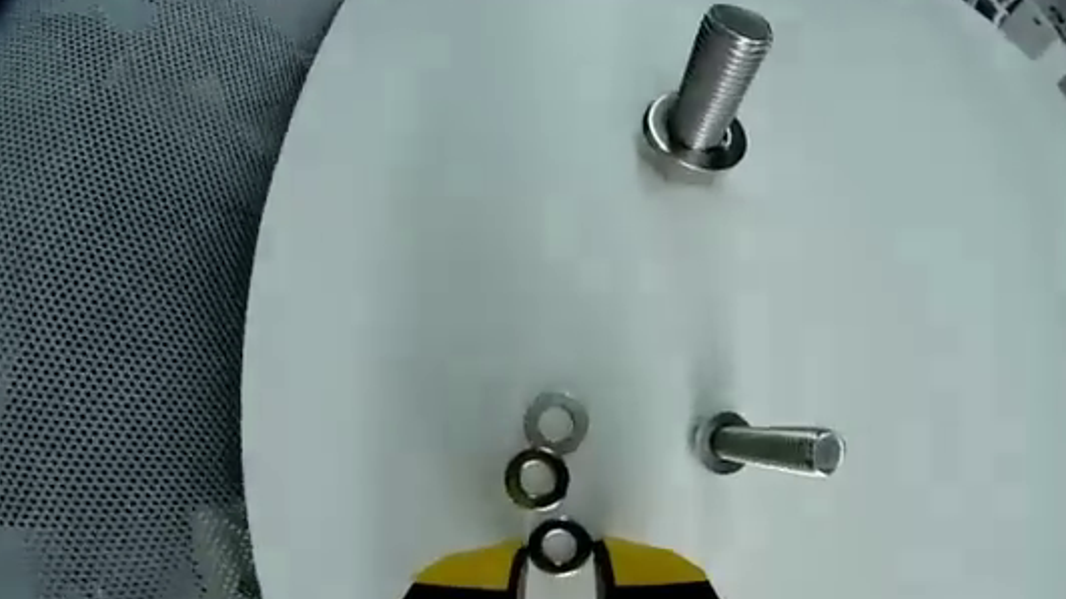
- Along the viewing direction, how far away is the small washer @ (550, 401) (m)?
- The camera is 0.128 metres from the small washer @ (550, 401).
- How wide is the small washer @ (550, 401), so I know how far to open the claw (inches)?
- 0.7 inches
